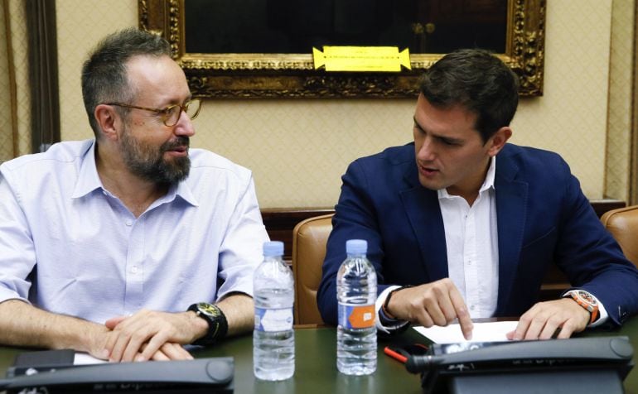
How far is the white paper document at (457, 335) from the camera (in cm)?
156.8
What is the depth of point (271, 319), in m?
1.339
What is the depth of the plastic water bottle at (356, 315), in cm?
134.6
